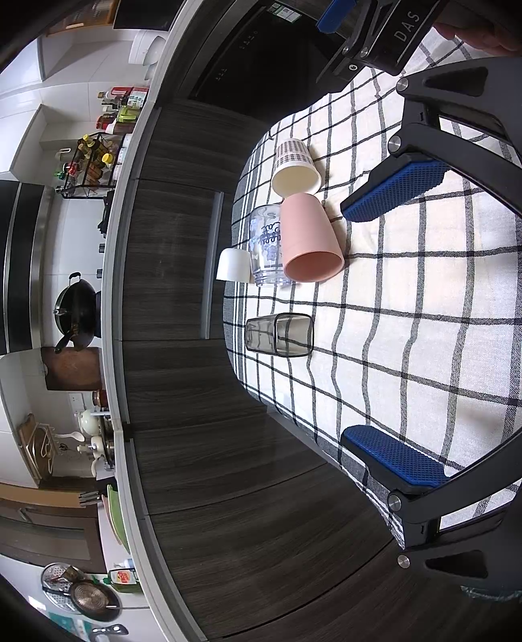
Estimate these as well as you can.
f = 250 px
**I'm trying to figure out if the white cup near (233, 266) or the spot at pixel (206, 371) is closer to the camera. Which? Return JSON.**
{"answer": "white cup near (233, 266)"}

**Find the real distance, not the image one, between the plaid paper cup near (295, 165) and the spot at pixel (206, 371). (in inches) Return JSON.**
{"answer_in": 33.9}

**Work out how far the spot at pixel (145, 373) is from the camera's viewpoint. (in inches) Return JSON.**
{"answer_in": 32.8}

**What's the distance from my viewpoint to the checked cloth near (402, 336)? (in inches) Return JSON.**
{"answer_in": 8.9}

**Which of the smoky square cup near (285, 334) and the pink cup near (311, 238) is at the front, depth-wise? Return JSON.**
{"answer": "pink cup"}

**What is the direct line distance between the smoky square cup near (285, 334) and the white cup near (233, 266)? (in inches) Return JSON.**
{"answer_in": 6.8}

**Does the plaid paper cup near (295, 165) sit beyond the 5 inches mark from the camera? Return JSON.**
{"answer": true}

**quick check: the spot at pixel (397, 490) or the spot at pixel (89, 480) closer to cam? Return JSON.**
{"answer": "spot at pixel (397, 490)"}

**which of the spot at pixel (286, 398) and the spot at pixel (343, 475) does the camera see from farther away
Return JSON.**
{"answer": "spot at pixel (343, 475)"}

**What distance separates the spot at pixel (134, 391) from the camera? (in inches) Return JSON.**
{"answer_in": 32.1}

